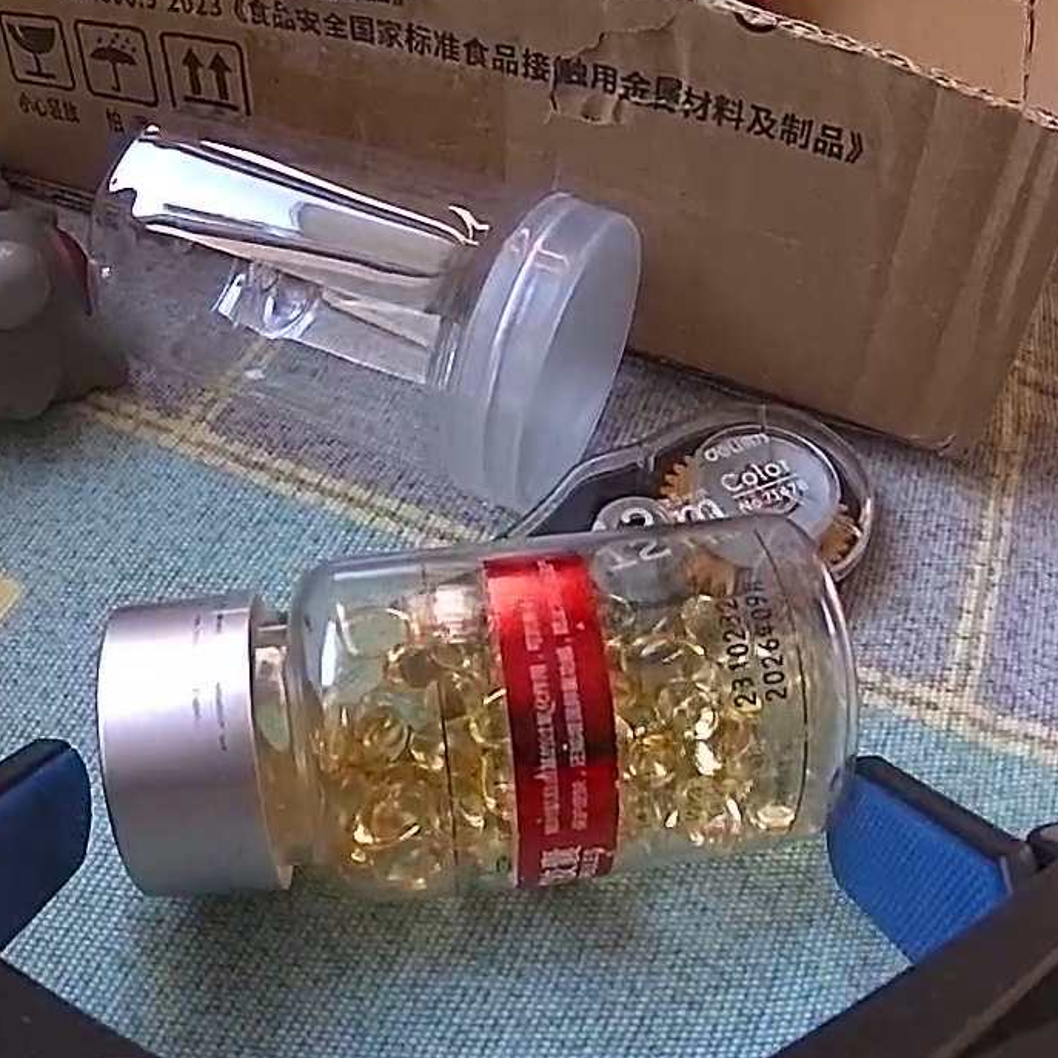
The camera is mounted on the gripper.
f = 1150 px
What gripper opening do I need for the jar @ (581,704), in mm? Roughly is fine. Return JSON.
Answer: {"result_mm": 44}
What is the maximum extent of the jar @ (581,704), in mm? Roughly is fine. Return JSON.
Answer: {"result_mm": 94}
Estimate the real-world distance between the jar @ (581,704) and the cardboard box @ (847,176). In mm, please. Roughly is fine. Return JSON.
Answer: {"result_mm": 99}
How far away does the jar @ (581,704) sit from the point where this was shot, in mm? Roughly is fine. Return JSON.
Answer: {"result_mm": 133}
Say the depth of the cardboard box. In mm, please. Roughly is fine. Return JSON.
Answer: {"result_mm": 174}
